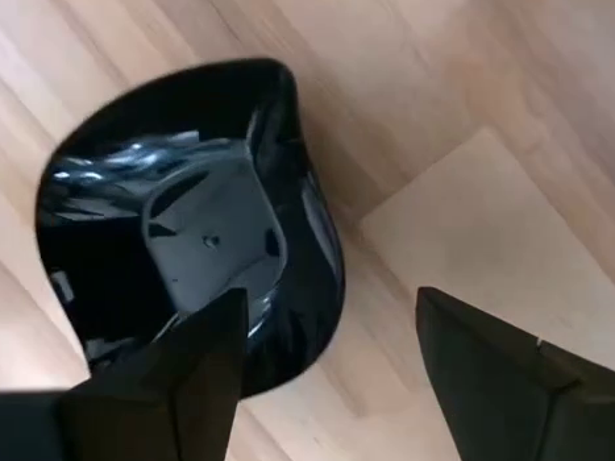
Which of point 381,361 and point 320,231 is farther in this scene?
point 381,361

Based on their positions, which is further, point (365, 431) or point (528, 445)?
point (365, 431)

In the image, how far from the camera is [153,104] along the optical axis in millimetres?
97

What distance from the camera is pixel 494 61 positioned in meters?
0.101

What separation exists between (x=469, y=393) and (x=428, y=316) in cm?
1.9

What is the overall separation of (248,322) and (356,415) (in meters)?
0.057

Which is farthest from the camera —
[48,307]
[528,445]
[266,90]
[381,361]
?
[48,307]

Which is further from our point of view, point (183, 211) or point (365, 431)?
point (365, 431)

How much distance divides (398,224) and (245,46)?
0.063m

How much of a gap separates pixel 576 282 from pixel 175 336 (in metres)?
0.097

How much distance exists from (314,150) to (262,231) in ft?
0.101

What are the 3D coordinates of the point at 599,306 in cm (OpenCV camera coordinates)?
(7.3, 1.9, 10.8)

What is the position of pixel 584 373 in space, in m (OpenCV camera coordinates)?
(0.040, 0.021, 0.062)

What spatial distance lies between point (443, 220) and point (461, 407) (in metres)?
0.048

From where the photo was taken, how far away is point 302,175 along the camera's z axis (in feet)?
0.316

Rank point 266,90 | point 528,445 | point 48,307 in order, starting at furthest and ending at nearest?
point 48,307 → point 266,90 → point 528,445

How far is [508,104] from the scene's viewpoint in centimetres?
10.2

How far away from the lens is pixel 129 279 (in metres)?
0.109

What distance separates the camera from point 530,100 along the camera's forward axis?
0.330 ft

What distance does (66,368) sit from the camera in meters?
0.166

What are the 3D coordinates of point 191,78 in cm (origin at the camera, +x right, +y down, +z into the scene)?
(-2.6, -3.4, 9.5)

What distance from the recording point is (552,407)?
5.8 centimetres

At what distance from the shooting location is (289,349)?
0.105 meters
